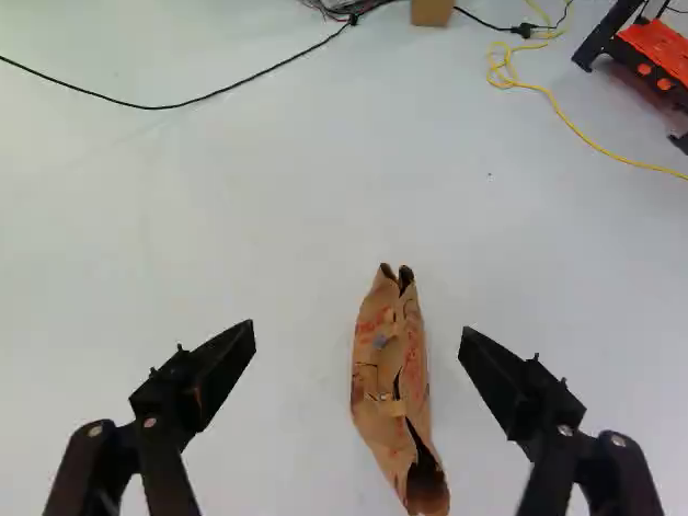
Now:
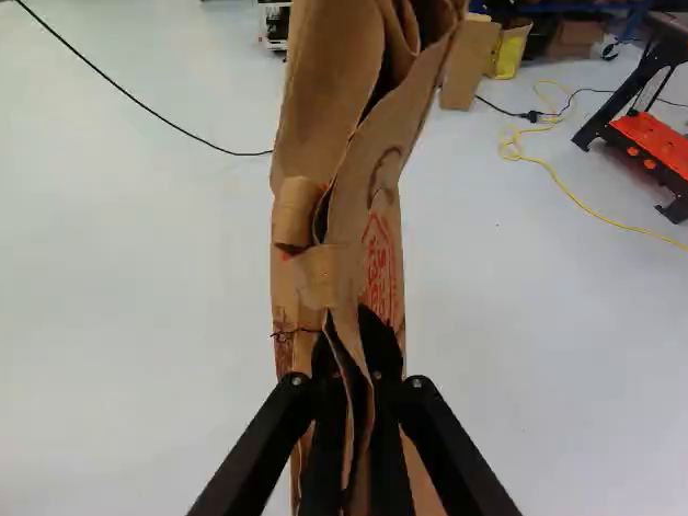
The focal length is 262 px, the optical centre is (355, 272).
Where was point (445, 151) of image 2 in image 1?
[421, 82]
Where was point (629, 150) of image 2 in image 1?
[640, 68]
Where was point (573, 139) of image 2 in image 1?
[573, 58]
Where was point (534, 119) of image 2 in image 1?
[527, 34]
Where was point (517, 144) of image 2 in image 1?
[509, 66]
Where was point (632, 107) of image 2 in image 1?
[641, 15]
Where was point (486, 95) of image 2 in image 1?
[469, 6]
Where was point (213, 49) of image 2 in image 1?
out of view
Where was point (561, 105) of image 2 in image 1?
[557, 16]
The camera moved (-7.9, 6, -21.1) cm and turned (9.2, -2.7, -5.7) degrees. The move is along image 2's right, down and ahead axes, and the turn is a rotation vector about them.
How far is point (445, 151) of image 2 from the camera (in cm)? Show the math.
Same point in image 1: (421, 82)
Lens distortion: small
Corrected for the turn = (421, 82) rotated by (-9.2, 2.7, 5.7) degrees = (443, 145)
Shift in y = 145 − 151 = -6 px, too small to triangulate
Estimated depth ≈ 151.1 cm
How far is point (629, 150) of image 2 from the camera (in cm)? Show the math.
Same point in image 1: (640, 68)
Lens distortion: too large to triangulate
Estimated depth ≈ 135.6 cm
